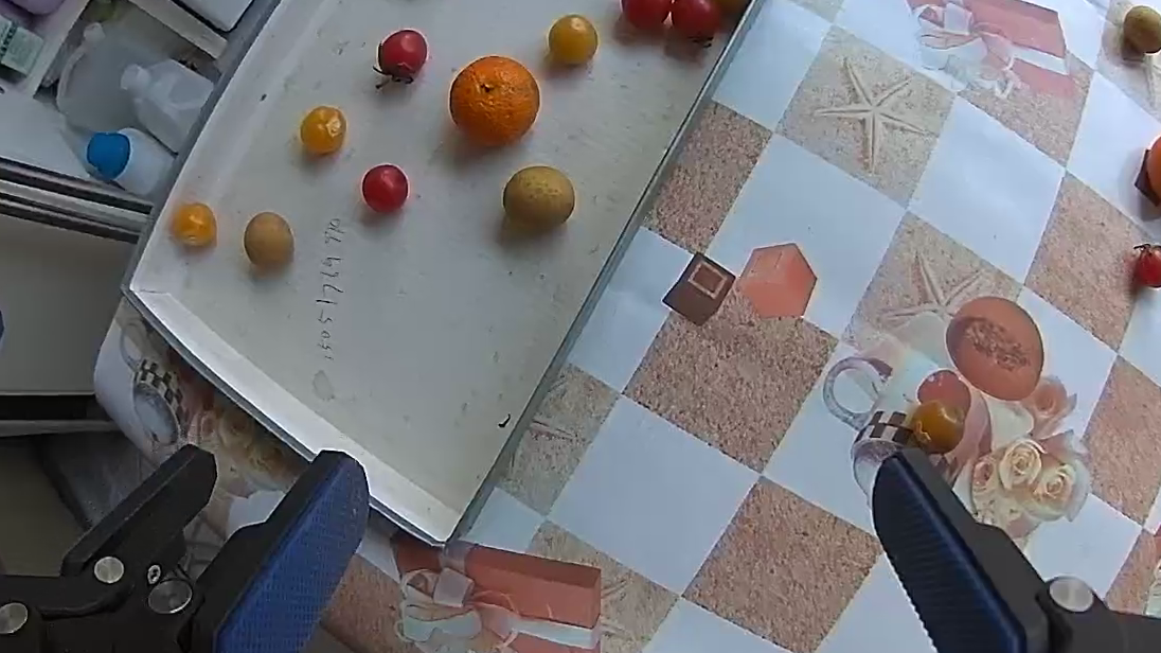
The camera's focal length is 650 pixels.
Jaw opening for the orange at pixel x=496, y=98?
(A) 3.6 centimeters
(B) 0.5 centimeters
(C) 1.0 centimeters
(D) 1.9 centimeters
A
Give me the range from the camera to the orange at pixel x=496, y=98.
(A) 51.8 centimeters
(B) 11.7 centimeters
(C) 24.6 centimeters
C
